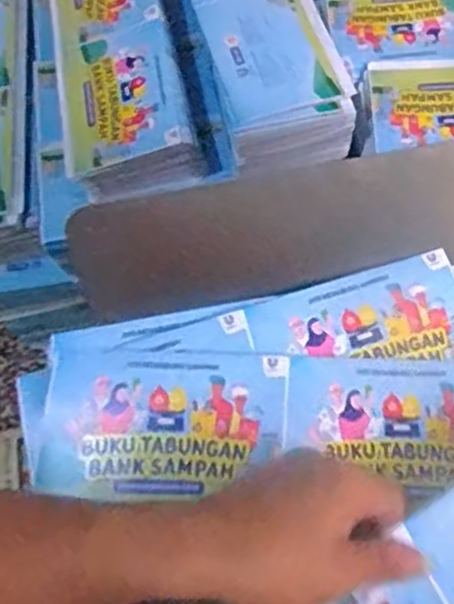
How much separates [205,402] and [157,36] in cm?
41.1

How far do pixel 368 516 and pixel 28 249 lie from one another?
0.56 m

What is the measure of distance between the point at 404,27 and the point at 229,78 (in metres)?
0.20

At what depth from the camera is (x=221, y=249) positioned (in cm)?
54.1

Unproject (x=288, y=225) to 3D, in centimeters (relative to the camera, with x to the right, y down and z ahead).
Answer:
(4.6, -5.7, 53.8)

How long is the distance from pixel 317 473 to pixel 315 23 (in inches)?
18.66

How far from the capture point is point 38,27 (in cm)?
84.4

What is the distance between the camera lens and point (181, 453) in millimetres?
495

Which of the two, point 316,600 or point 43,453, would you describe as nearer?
point 316,600

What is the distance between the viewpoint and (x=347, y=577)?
0.39 m

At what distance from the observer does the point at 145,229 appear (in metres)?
0.52

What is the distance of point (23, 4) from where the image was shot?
2.813 feet

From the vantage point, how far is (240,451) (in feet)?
1.61

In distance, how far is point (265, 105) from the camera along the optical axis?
65.8cm

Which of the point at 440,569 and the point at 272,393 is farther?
the point at 272,393

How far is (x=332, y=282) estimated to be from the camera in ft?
1.73

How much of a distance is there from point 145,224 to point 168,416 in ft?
0.42

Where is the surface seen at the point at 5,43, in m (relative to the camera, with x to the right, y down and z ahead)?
(-0.252, -0.300, 0.855)

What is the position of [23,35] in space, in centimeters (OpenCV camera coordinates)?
(-23.1, -30.8, 84.9)

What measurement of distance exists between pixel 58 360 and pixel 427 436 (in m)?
0.25
